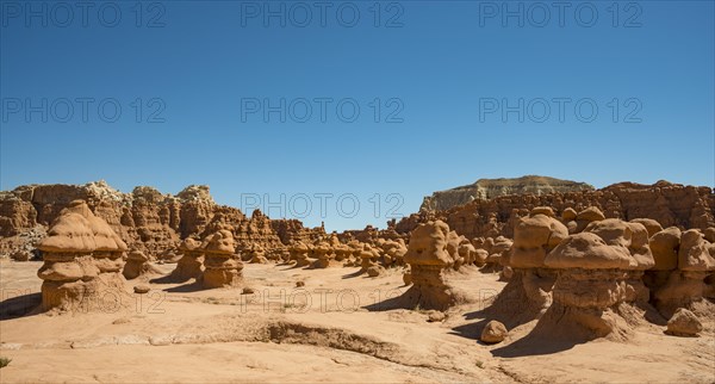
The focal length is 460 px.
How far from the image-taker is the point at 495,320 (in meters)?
11.9

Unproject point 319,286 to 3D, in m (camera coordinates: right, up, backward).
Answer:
(-1.94, -4.90, -23.95)

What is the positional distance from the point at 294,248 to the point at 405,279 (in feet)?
70.0

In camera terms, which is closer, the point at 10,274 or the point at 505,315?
the point at 505,315

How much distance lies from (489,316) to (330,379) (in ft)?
21.4

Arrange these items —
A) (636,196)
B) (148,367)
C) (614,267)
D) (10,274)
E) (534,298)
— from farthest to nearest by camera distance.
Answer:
(636,196) > (10,274) > (534,298) > (614,267) > (148,367)

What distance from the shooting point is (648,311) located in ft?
38.7

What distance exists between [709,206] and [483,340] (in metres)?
39.5

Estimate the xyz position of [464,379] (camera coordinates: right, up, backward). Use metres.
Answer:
(1.85, -3.25, -8.02)

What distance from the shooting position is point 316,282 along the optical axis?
26.8 m

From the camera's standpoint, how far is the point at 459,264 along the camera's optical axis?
73.7 feet

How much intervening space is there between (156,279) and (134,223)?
33802mm

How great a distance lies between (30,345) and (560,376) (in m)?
10.5

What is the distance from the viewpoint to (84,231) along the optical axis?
1362cm

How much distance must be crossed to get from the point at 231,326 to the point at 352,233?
6790cm

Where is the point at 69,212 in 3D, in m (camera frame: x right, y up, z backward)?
(-8.88, -0.64, -14.28)

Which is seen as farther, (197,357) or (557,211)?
(557,211)

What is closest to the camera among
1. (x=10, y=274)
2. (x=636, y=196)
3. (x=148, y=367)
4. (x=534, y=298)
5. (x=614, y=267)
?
(x=148, y=367)

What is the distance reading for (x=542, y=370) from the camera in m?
8.17

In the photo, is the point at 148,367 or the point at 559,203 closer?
the point at 148,367

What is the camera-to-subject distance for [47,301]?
12383 mm

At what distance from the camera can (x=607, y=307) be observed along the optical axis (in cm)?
954

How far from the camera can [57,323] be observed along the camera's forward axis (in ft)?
37.6
